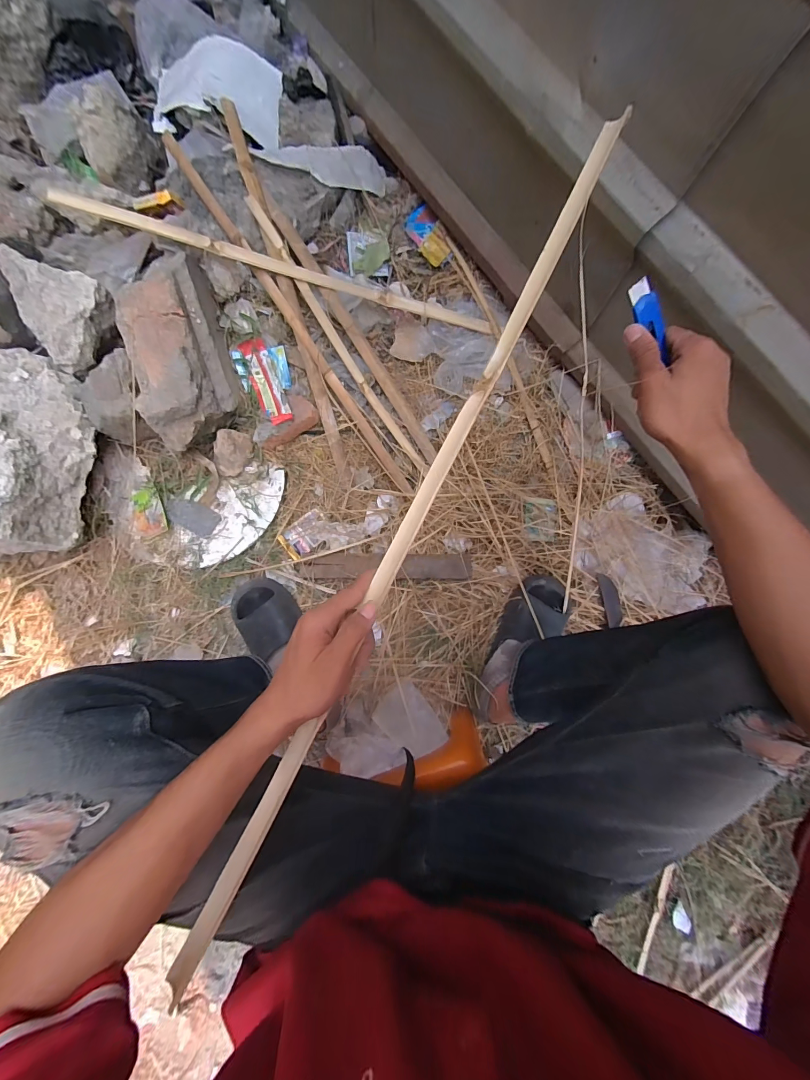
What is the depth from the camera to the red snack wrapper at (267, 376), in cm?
79.2
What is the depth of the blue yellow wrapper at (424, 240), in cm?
88.2
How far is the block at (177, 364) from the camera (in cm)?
71.6
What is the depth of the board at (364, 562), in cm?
78.3
